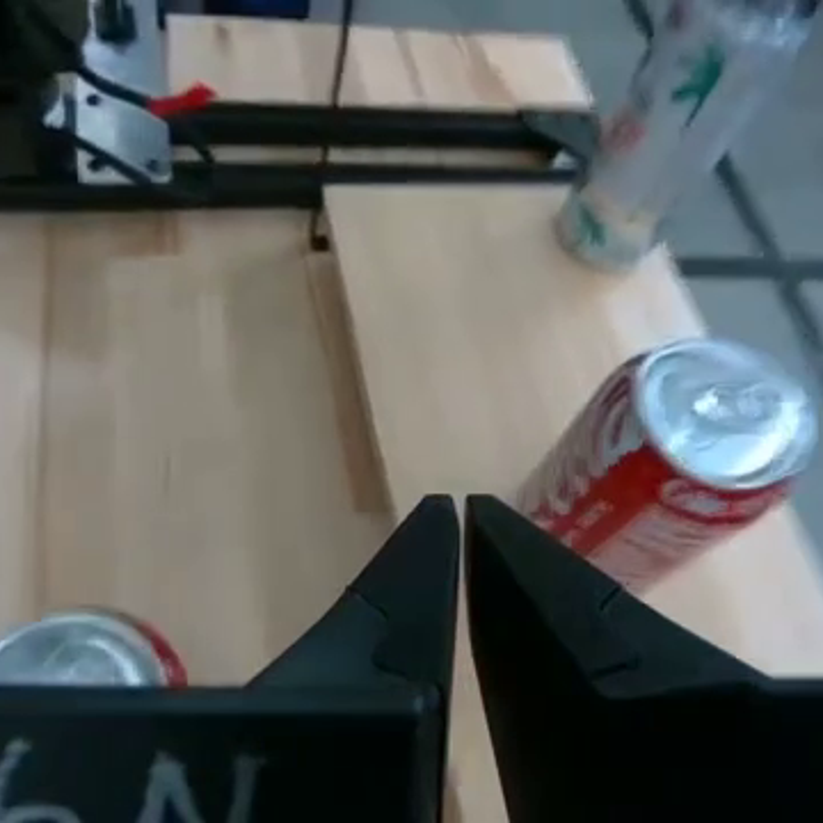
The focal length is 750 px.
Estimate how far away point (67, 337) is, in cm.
38.2
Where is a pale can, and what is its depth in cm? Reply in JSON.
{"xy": [90, 648], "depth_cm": 19.9}
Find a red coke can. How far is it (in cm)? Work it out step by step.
Position in the image: (684, 449)
Edges: (594, 394), (751, 520)
Size in the image = sqrt((751 - 594)^2 + (520 - 394)^2) = 201 px
Real size ≈ 6.0 cm
Distance = focal length * real size / size in the image = 750 * 6.0 / 201 = 22.4 cm
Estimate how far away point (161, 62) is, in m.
0.465
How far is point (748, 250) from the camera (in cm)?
182.6
